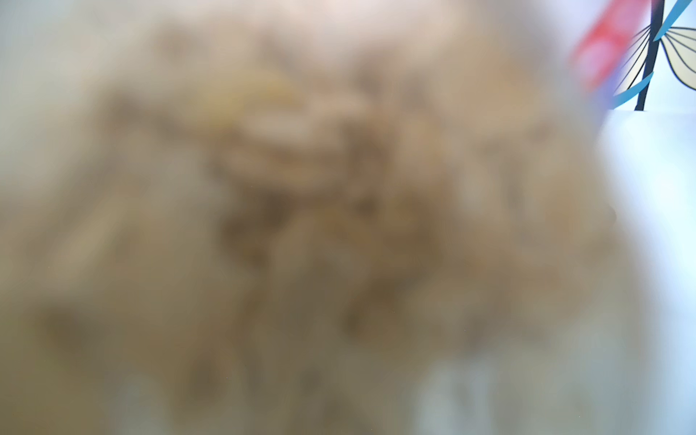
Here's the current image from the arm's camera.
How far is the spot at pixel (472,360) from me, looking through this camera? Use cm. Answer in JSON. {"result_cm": 7.7}
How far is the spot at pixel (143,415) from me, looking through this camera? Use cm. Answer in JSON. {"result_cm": 5.6}
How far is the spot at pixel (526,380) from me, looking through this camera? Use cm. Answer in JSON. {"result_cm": 8.0}
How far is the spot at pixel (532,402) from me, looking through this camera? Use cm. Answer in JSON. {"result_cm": 6.4}
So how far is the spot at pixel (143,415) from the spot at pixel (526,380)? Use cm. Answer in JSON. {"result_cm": 10.9}
